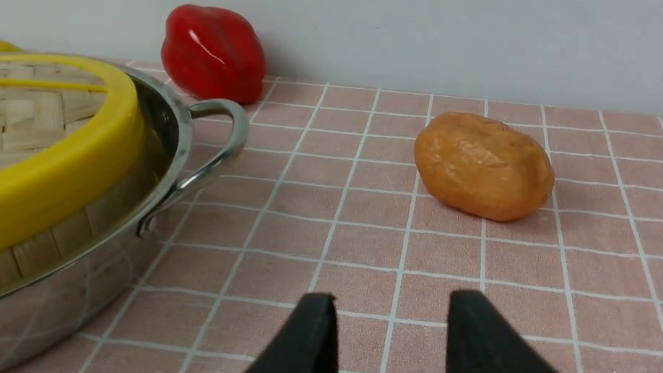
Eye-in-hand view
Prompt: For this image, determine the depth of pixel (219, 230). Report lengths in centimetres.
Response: 42.3

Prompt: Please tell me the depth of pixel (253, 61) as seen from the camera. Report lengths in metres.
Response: 0.550

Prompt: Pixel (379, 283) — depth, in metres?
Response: 0.375

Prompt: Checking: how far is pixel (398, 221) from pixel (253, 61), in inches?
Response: 8.2

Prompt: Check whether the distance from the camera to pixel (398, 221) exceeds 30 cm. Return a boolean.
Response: True

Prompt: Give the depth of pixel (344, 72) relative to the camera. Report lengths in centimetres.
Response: 60.7

